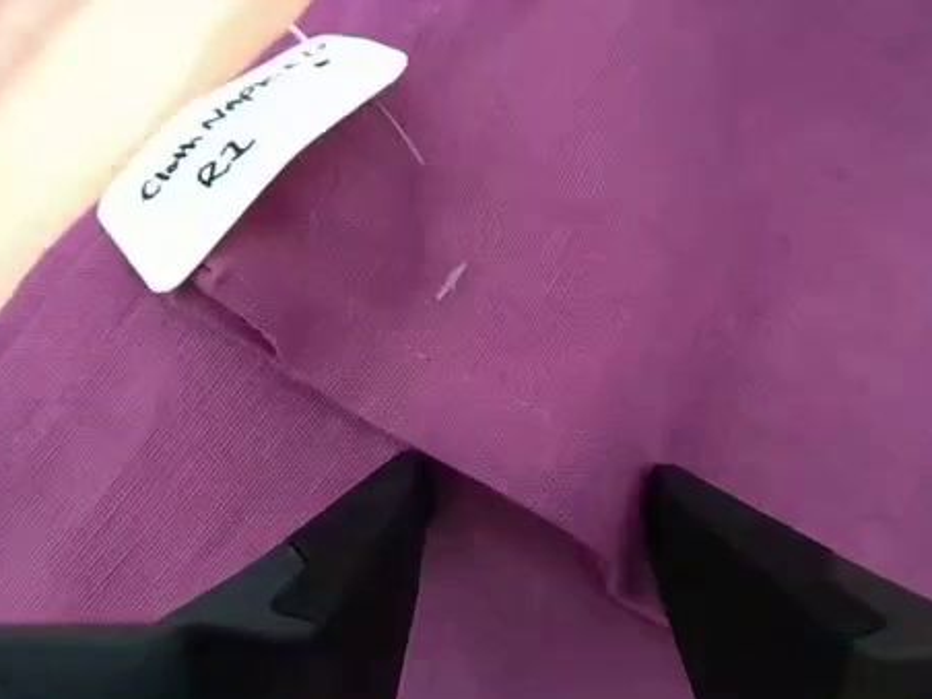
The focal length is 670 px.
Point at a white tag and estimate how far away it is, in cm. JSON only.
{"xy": [223, 145], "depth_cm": 10.5}
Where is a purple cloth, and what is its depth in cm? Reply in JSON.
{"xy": [774, 203], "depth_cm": 12.2}
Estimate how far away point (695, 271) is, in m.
0.117
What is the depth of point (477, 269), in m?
0.114
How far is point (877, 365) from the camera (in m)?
0.117
